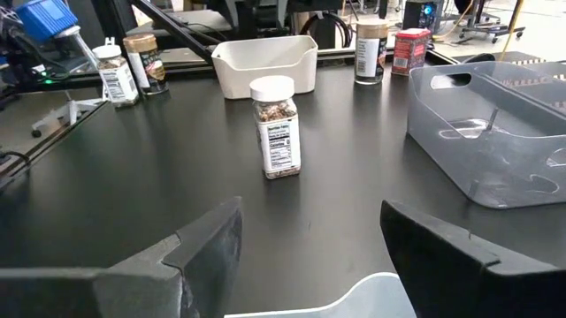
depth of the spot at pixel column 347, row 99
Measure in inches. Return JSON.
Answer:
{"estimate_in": 20.9}
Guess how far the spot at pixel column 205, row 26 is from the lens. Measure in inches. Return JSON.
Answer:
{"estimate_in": 39.5}
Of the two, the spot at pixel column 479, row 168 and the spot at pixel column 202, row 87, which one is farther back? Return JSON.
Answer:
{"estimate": "spot at pixel column 202, row 87"}
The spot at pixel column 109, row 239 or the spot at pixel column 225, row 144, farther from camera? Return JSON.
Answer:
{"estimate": "spot at pixel column 225, row 144"}
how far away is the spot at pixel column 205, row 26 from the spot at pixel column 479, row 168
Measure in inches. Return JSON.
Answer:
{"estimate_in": 39.2}
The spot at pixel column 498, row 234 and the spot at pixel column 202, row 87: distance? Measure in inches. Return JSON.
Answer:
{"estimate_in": 23.6}
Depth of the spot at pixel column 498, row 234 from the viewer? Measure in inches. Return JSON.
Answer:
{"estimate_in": 9.6}
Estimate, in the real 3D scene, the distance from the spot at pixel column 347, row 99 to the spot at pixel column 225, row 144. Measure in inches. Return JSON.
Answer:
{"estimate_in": 9.8}
